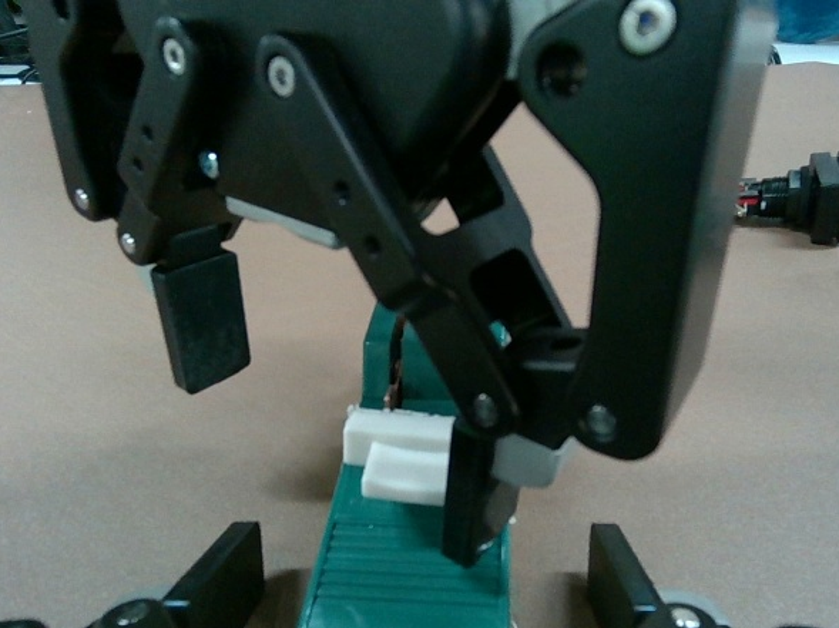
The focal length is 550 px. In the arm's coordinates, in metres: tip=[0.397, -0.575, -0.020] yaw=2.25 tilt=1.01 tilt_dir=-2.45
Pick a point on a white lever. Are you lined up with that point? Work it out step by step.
White lever: pixel (405, 456)
Going straight down, the gripper lands at: (424, 556)
Offset right in the picture ≈ 0.000 m
Offset up in the picture ≈ -0.010 m, ignoring height (the point only appears above the landing spot because of the viewpoint)
Picture right, in the arm's axes = (cos(yaw), sin(yaw)) = (cos(2.25), sin(2.25)) = (-0.628, 0.778)
Picture up, in the arm's axes = (-sin(yaw), cos(yaw)) = (-0.778, -0.628)
Move = offset right × picture right + offset up × picture up = 0.000 × (-0.628, 0.778) + (-0.010) × (-0.778, -0.628) = (0.008, 0.006) m
Target = tip + move = (0.397, -0.575) + (0.008, 0.006) = (0.405, -0.569) m
Distance to move = √(0.008² + 0.006²) = 0.010 m
Lined up (within 0.02 m)? 0.010 < 0.02, so yes
